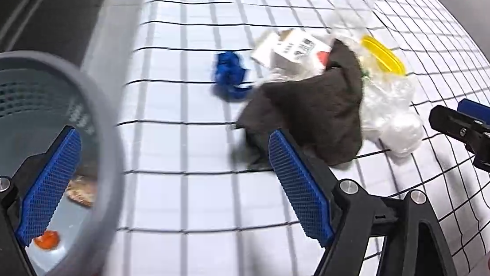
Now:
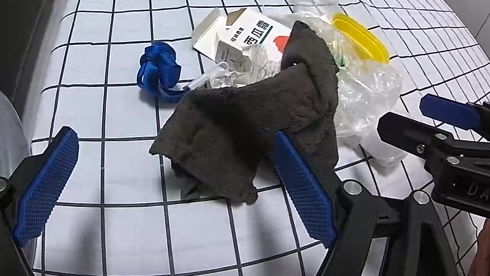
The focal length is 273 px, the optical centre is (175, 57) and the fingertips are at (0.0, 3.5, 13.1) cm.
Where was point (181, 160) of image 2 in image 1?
[252, 136]
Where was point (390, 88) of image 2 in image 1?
[404, 94]
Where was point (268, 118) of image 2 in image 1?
[316, 105]
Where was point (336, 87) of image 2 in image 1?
[362, 90]
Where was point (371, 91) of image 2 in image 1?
[389, 95]
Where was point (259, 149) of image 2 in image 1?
[307, 132]
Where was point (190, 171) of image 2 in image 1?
[259, 145]
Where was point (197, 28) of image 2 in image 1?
[255, 42]
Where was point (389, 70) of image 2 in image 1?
[404, 81]
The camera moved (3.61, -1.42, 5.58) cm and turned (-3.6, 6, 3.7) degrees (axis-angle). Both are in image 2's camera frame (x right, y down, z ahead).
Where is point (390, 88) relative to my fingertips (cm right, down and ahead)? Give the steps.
In image 1: (404, 94)
Lens distortion: too large to triangulate
Estimated depth ≈ 16.3 cm
Right of the camera ≈ 16.8 cm
Down from the camera ≈ 2.5 cm
From the fingertips = (right, down, depth) − fingertips = (16.8, 2.5, 16.3) − (0.0, 3.5, 13.1) = (16.8, -1.0, 3.2) cm
Is that point where the fingertips would close? no
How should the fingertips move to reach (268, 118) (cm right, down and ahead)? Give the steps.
In image 1: (316, 105)
Lens distortion: large, but it has little effect on this depth
With the camera's turn undone = (316, 105) rotated by (3.6, -6, -3.7) degrees = (283, 78)
Parallax in y = 78 − 118 = -40 px
Pixels from centre = 78 − 57 = 21 px
Depth = (focal length × move down − pixels from centre × move ahead) ÷ parallax = (273 × (-1.42) − 21 × 5.58) ÷ (-40) = (-387.66 − 117.18) ÷ (-40) = -504.84 ÷ (-40) = 12.6 cm
Right of the camera ≈ 4.6 cm
Down from the camera ≈ 3.0 cm
From the fingertips = (right, down, depth) − fingertips = (4.6, 3.0, 12.6) − (0.0, 3.5, 13.1) = (4.6, -0.5, -0.5) cm
Is that point where the fingertips would close? maybe
